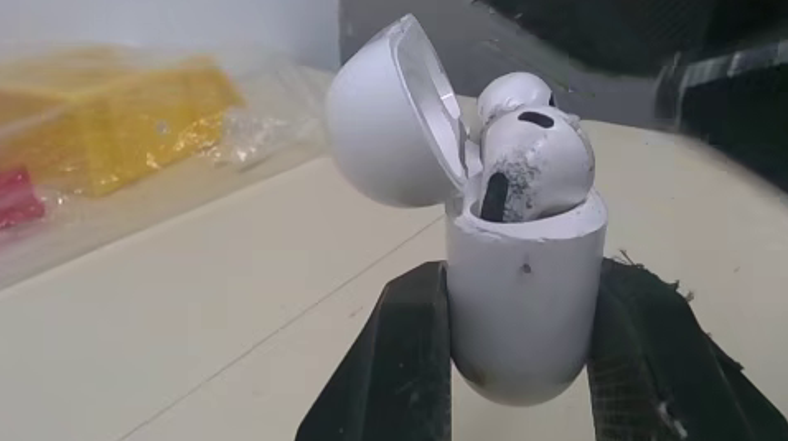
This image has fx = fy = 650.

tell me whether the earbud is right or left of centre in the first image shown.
right
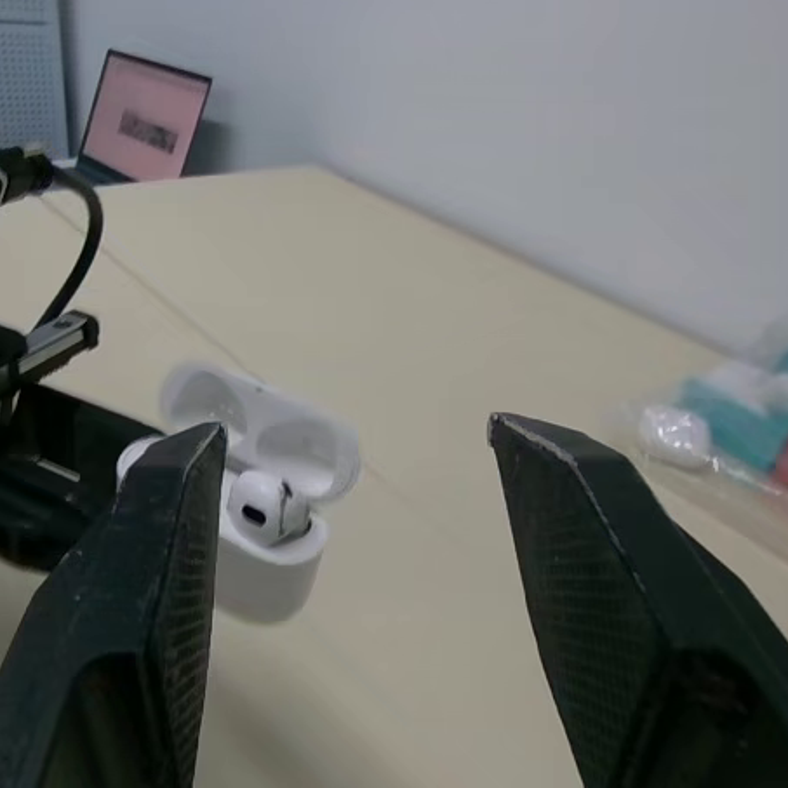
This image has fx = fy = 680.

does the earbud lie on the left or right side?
left
